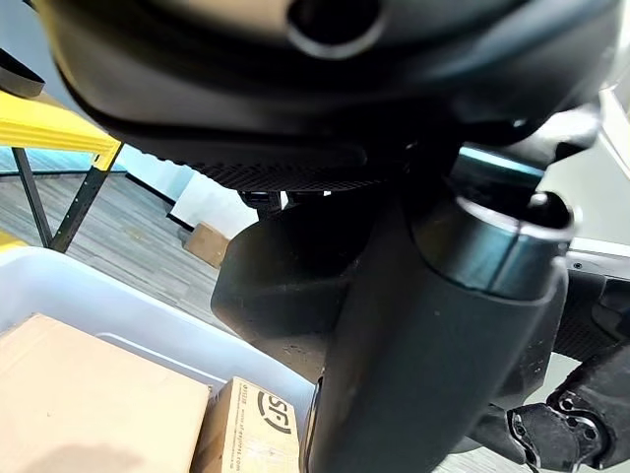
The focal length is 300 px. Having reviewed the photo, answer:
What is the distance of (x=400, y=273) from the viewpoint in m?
0.061

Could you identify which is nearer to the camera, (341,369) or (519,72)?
(519,72)

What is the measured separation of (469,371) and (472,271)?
0.022m

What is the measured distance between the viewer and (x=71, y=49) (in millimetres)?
43

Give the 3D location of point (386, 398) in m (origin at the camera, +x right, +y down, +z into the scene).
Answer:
(0.013, 0.033, 0.068)

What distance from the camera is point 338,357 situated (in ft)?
0.270

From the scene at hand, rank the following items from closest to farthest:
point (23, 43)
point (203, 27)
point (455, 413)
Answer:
point (203, 27), point (455, 413), point (23, 43)

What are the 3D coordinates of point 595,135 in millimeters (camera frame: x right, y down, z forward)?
(48, -21, 54)

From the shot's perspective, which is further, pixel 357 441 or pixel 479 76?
pixel 357 441

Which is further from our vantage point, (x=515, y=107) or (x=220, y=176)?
(x=220, y=176)

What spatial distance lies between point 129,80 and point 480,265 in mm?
65

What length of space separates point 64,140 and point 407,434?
81.8cm

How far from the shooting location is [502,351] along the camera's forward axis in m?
0.057

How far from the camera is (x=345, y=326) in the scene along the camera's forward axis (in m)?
0.082

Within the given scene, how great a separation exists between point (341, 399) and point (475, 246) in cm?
5.1

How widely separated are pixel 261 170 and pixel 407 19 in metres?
0.046

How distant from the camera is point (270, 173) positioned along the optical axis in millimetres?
77

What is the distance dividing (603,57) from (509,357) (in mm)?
51

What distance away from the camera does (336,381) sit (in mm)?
81

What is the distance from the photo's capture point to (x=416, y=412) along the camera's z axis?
0.223ft

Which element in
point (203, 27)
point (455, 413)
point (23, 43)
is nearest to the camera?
point (203, 27)

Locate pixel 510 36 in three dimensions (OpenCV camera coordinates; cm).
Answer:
(2.4, -2.9, 3.9)

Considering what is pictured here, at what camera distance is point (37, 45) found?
88mm
